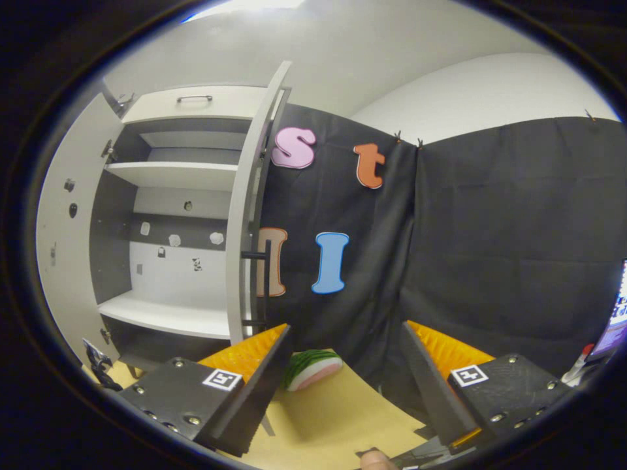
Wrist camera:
[INFO] nearest pick (the point at <188, 271>, the point at <352, 180>): The point at <188, 271>
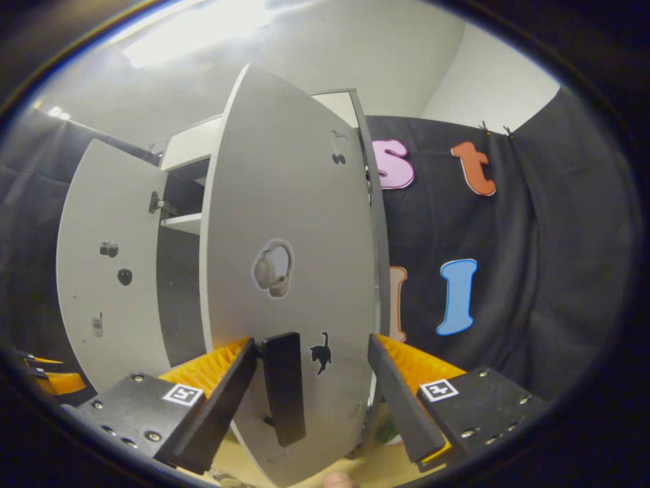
[INFO] nearest pick (the point at <181, 183>, the point at <309, 195>): The point at <309, 195>
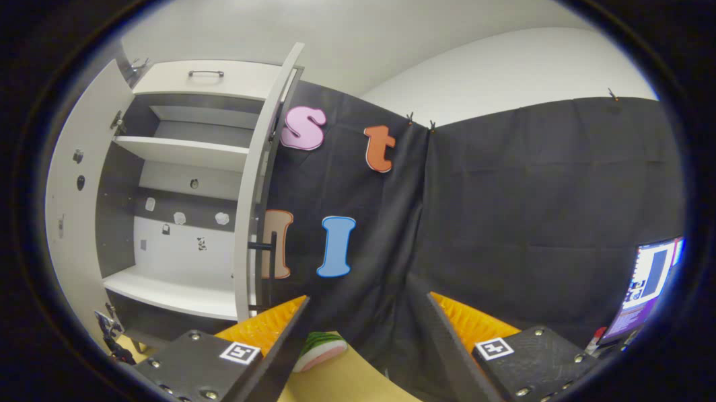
[INFO] nearest pick (the point at <470, 70>, the point at <436, 58>): The point at <470, 70>
